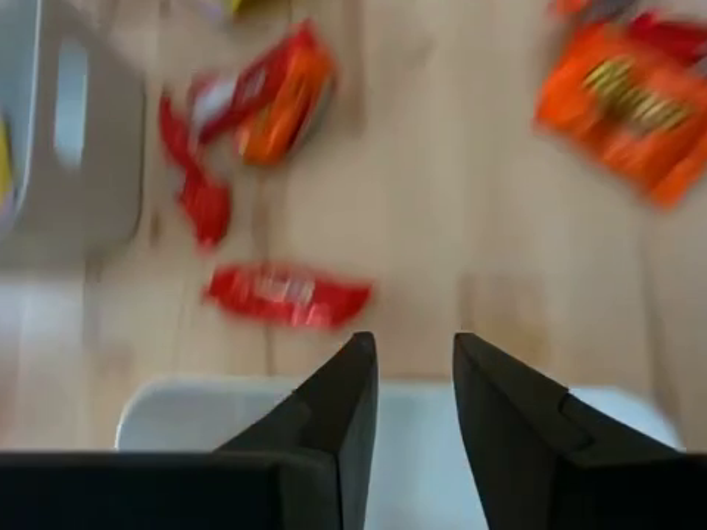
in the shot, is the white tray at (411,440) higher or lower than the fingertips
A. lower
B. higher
A. lower

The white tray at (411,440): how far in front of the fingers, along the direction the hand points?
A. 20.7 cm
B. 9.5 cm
B. 9.5 cm

